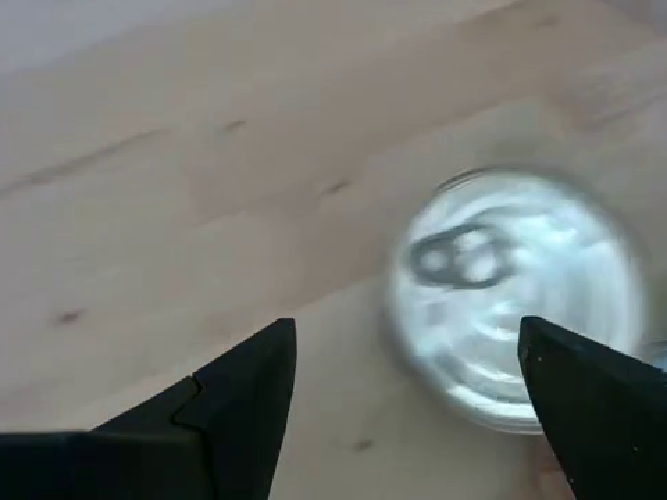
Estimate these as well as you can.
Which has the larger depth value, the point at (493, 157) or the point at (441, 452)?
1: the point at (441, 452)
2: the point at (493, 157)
2
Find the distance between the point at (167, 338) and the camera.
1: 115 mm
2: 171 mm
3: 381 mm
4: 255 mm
2
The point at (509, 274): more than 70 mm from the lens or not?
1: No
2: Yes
2
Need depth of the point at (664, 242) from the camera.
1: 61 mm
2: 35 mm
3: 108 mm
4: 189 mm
4
